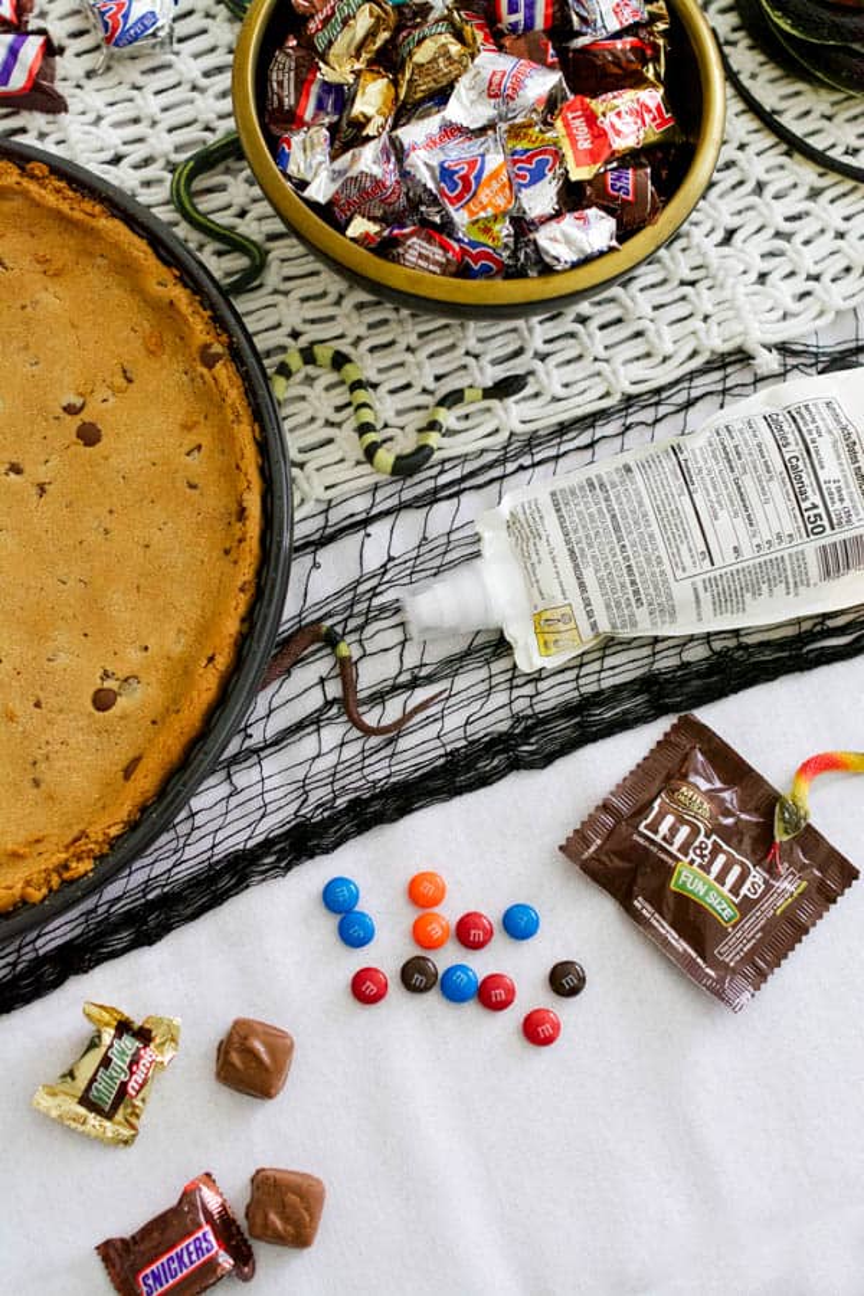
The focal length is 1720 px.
Quick one: depth of the red candy wrapper near column 612, row 127? I need it in cm. Reply in plain English.
Answer: Roughly 56.1 centimetres.
Q: distance between the brown candy wrapper near column 111, row 1074 and the unwrapped chocolate square near column 254, row 1057? I need it in cm. Reply in plain English.
Answer: Best guess: 4.9 centimetres.
What's the spatial distance between the surface at column 5, row 858 and the red candy wrapper near column 612, row 127? I need it in cm. Reply in plain English.
Answer: Around 30.7 centimetres, point to point.
Between the surface at column 353, row 210 and the surface at column 462, row 1105, what's the distance? I need it in cm. Reply in plain English.
Answer: I get 30.9 centimetres.
From where this photo was taken, how far away is the unwrapped chocolate square near column 254, row 1057? I need it in cm. Reply in plain English.
Answer: The camera is 59.1 centimetres from the unwrapped chocolate square near column 254, row 1057.
What's the camera's distance to the brown candy wrapper near column 111, row 1074? I need it in cm. Reply in plain English.
Answer: Depth: 59.0 centimetres.
What's the distance from my viewpoint to the surface at column 5, row 858? I need it in cm. Reply in plain English.
Answer: It's 54.5 centimetres away.
What is the distance between the camera and the surface at column 28, row 51? I need it in cm. Reply in plain English.
Answer: It's about 60.7 centimetres away.
